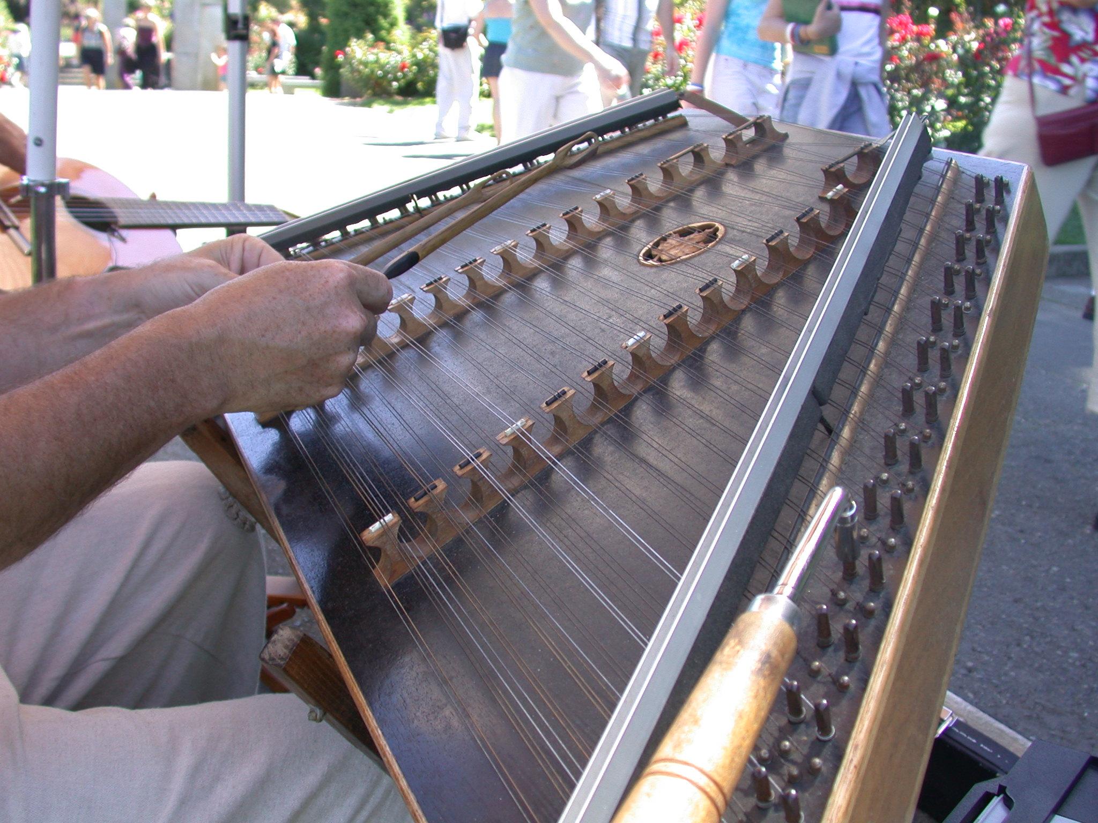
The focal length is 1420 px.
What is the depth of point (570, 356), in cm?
114.0
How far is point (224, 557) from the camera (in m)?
1.265
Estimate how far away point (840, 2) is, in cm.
225.3
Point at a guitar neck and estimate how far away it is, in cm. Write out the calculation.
Pixel: (180, 213)
Edges: (68, 207), (286, 217)
Size in pixels = sqrt((286 - 68)**2 + (217 - 207)**2) = 218 px
Real size ~ 28.2 cm
Depth = focal length * real size / size in pixels = 1420 * 28.2 / 218 = 183.7 cm
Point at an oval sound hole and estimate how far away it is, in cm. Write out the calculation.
Pixel: (681, 244)
Edges: (639, 259), (724, 227)
Size in pixels = sqrt((724 - 639)**2 + (259 - 227)**2) = 91 px
Real size ~ 8.0 cm
Depth = focal length * real size / size in pixels = 1420 * 8.0 / 91 = 124.8 cm
